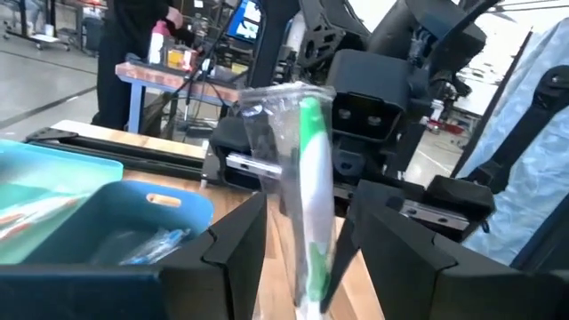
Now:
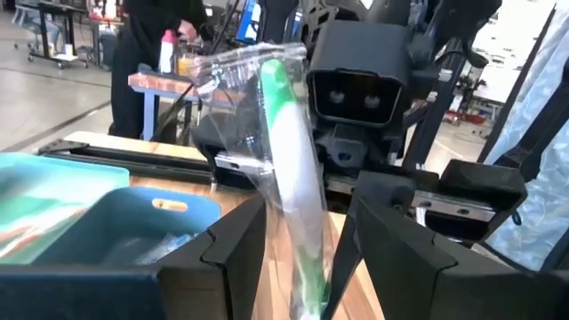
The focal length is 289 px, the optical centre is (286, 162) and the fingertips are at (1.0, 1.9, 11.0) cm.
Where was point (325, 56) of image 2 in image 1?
[339, 80]
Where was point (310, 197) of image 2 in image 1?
[325, 205]
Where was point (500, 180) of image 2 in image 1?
[475, 195]
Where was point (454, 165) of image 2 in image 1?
[438, 180]
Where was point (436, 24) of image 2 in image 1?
[432, 60]
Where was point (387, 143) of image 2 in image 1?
[382, 156]
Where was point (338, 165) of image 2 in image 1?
[340, 173]
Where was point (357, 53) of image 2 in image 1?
[367, 81]
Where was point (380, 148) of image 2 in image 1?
[376, 160]
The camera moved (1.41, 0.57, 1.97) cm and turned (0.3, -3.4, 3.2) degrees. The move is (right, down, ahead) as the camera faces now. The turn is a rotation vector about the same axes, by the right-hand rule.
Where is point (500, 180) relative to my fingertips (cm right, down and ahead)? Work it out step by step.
In image 1: (475, 195)
Lens distortion: small
With the camera's turn undone = (475, 195) rotated by (-0.3, 3.4, -3.2) degrees = (502, 186)
Disparity in y = 186 - 180 = 6 px, too small to triangulate
Estimated depth: about 14.6 cm
Right of the camera: about 11.0 cm
Down from the camera: about 0.9 cm
Offset = (right, down, depth) - fingertips = (11.0, 0.9, 14.6) - (1.0, 1.9, 11.0) = (10.0, -1.0, 3.6) cm
Would the fingertips close on that exact spot? no
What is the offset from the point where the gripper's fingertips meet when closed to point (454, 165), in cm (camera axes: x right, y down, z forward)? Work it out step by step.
In image 1: (438, 180)
Lens distortion: small
With the camera's turn undone = (438, 180) rotated by (-0.3, 3.4, -3.2) degrees = (462, 173)
Disparity in x = 462 - 454 = 8 px, too small to triangulate
Estimated depth: about 15.4 cm
Right of the camera: about 9.1 cm
Down from the camera: about 0.2 cm
Offset = (right, down, depth) - fingertips = (9.1, 0.2, 15.4) - (1.0, 1.9, 11.0) = (8.1, -1.7, 4.4) cm
Would the fingertips close on that exact spot? no
